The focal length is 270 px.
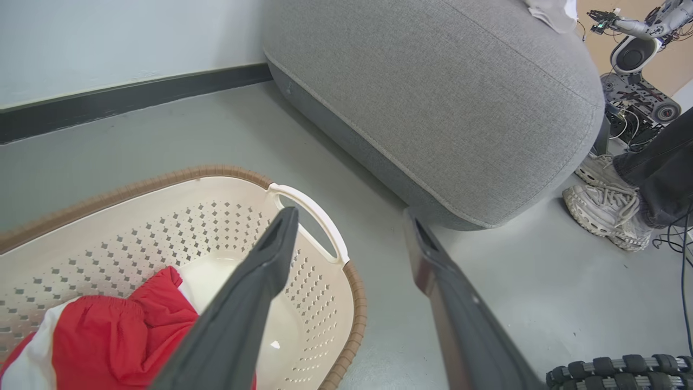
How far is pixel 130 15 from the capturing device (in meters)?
0.338

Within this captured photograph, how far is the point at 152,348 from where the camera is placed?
22.4cm

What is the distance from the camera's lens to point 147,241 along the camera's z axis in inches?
9.75

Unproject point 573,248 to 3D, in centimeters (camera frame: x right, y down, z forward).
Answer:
(59.3, 10.7, 66.9)

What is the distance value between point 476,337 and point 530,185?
34.6 cm

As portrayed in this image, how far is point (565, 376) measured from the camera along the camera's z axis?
0.354m

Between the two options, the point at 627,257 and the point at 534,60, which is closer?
the point at 534,60

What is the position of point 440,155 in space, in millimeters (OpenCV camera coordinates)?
(132, -75, 374)

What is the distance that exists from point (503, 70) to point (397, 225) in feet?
0.961

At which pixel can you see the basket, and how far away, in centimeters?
(217, 216), 28.9 centimeters

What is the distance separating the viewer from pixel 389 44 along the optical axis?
0.345 meters

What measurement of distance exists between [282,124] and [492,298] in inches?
20.95

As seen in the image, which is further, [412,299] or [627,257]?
[627,257]

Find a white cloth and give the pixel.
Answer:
(551, 8)

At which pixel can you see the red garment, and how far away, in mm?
(102, 346), 198 mm

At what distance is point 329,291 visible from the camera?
271 millimetres

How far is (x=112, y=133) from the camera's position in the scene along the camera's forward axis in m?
0.379

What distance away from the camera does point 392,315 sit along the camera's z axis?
0.391 m

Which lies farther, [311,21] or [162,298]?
[311,21]

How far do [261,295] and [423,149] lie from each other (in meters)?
0.355
